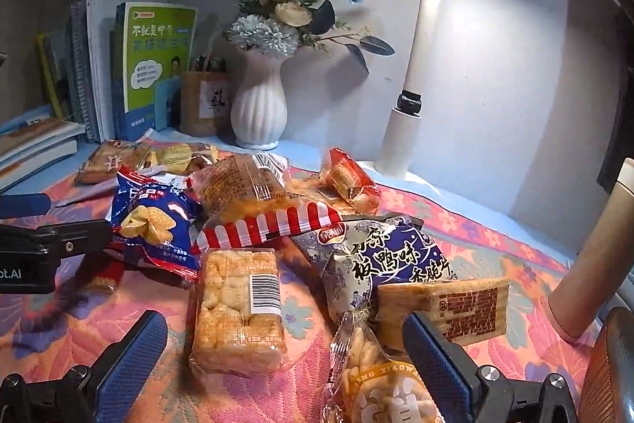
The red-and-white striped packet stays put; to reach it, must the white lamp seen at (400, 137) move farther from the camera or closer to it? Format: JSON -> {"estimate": "closer"}
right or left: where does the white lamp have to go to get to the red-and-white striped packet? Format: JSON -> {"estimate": "left"}
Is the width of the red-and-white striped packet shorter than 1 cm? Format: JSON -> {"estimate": false}
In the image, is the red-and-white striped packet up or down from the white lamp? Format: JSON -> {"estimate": "down"}
